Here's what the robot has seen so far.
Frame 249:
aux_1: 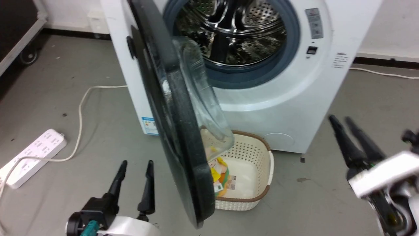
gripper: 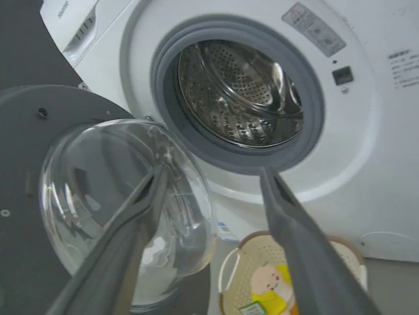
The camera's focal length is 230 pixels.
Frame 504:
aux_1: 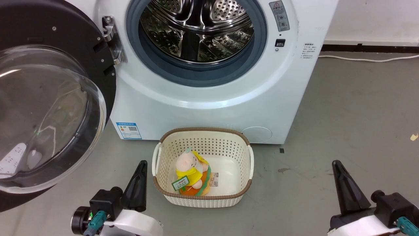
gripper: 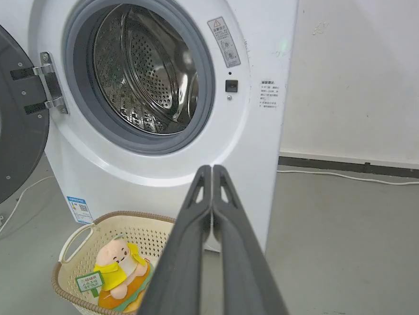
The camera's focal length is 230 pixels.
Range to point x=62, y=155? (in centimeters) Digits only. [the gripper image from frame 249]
28
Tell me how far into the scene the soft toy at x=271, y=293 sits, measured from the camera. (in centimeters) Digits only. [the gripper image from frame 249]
49
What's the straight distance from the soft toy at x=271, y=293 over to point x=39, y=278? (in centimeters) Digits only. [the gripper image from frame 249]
44
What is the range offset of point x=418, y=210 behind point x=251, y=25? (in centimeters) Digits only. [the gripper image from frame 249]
6
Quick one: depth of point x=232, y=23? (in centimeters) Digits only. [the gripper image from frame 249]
32
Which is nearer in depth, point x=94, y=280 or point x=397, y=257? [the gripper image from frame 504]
point x=94, y=280
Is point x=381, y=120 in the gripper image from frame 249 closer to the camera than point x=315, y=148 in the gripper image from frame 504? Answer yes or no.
Yes
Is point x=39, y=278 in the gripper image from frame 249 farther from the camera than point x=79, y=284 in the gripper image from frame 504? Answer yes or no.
No
